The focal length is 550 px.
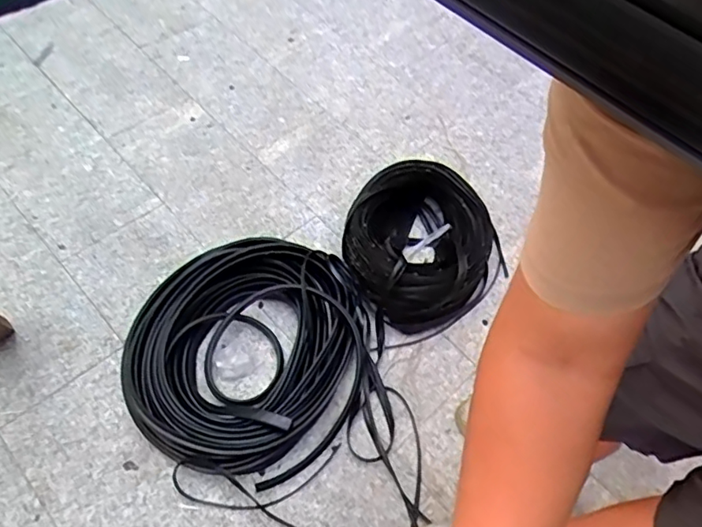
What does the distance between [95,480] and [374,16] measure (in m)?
1.983

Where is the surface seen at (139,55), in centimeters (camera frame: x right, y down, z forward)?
(-90.1, -88.4, 235.7)

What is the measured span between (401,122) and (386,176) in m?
0.431

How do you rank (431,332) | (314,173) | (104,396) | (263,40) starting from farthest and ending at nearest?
(263,40) > (314,173) > (431,332) > (104,396)

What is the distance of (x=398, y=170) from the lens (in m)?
1.540

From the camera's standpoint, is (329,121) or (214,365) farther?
(329,121)

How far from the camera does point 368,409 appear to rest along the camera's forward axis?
4.165 feet

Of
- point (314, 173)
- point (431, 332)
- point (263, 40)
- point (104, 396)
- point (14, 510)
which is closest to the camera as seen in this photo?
point (14, 510)

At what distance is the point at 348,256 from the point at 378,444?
481 millimetres

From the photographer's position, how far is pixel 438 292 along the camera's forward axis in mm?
1335

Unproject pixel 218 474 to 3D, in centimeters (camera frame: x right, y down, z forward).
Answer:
(-27.5, 43.7, 114.7)

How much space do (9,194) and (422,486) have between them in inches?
57.44

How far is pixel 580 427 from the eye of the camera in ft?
1.331

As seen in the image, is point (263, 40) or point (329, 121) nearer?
point (329, 121)

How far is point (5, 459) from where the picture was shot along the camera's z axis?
1.162 metres

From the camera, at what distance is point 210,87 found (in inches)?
80.90

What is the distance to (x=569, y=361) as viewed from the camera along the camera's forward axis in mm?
398

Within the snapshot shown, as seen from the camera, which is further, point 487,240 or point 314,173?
point 314,173

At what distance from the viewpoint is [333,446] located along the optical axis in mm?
1219

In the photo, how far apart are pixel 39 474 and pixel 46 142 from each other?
47.51 inches

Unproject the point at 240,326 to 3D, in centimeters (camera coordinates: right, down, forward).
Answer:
(-27.2, 15.5, 137.0)

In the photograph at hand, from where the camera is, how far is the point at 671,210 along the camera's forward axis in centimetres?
30.1

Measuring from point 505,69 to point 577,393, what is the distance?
6.352 feet
